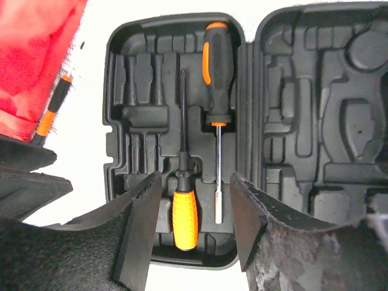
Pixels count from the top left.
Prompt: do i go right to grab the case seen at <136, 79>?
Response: no

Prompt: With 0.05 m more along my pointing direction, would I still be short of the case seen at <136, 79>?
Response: yes

